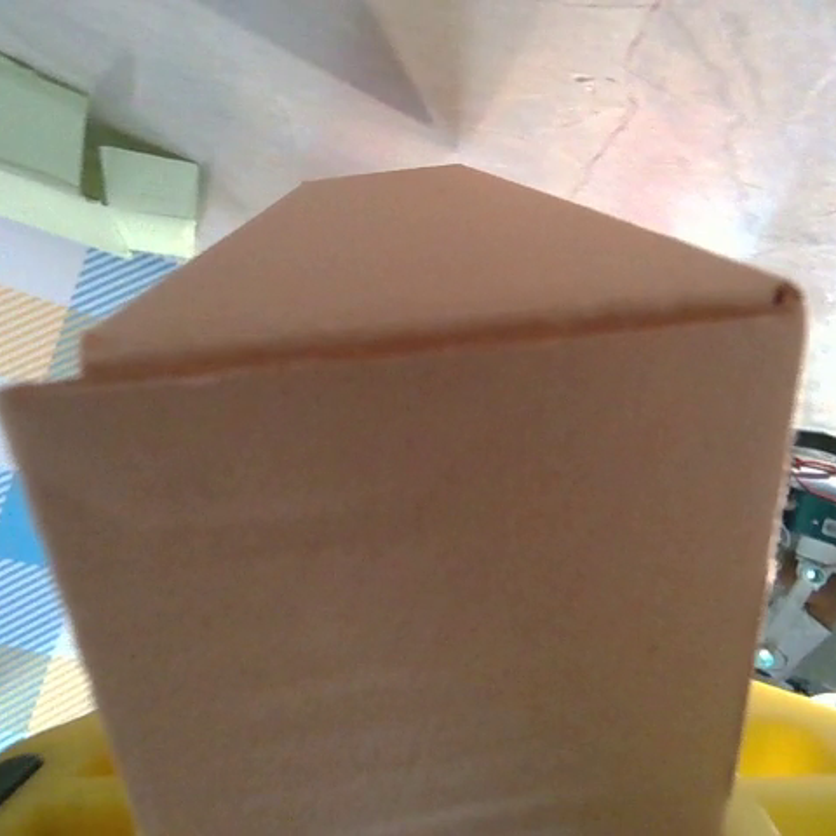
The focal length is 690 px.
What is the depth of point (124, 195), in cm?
28.0
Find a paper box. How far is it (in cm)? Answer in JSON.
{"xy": [427, 575], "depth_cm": 4.6}
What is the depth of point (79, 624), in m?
0.044
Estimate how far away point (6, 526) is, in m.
0.688
